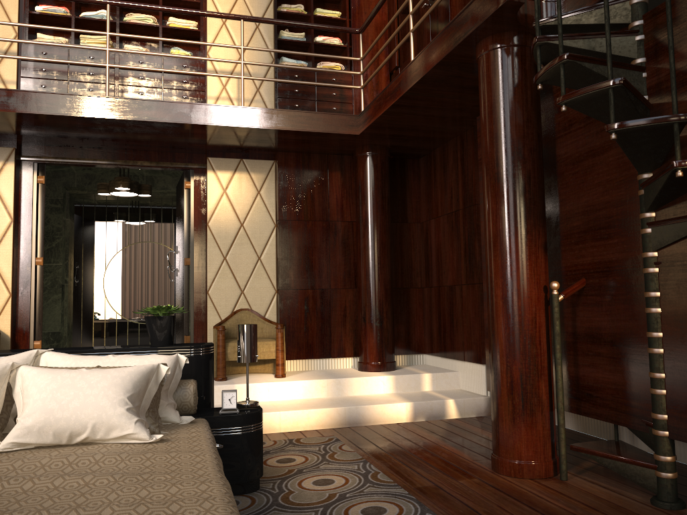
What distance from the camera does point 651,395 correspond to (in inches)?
97.6

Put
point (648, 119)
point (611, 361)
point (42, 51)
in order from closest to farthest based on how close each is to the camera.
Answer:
point (648, 119)
point (611, 361)
point (42, 51)

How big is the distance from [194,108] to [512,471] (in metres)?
3.27

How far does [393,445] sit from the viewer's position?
3551 millimetres

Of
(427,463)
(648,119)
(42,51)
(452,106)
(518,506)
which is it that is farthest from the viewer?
(42,51)

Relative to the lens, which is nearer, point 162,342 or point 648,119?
point 648,119

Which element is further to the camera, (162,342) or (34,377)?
(162,342)

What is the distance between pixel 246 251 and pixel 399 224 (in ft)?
4.68

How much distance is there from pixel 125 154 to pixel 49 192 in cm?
169

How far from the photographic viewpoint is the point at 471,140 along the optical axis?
15.3 ft

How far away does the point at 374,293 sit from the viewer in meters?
5.01

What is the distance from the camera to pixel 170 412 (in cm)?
241

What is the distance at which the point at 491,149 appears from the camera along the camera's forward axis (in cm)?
303

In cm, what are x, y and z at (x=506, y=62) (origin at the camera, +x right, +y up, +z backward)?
(82, 98, -300)

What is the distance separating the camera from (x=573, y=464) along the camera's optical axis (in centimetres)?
307

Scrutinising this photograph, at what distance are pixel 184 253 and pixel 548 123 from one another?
3.29 m

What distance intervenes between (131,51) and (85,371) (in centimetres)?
302

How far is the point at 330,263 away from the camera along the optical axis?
17.4 feet

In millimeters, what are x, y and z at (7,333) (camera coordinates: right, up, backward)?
(-2610, -592, -4625)

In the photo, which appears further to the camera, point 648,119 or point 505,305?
point 505,305

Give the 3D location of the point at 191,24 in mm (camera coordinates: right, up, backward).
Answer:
(-1371, 2103, -5368)

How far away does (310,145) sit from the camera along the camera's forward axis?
5067 millimetres

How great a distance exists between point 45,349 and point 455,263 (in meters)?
3.23
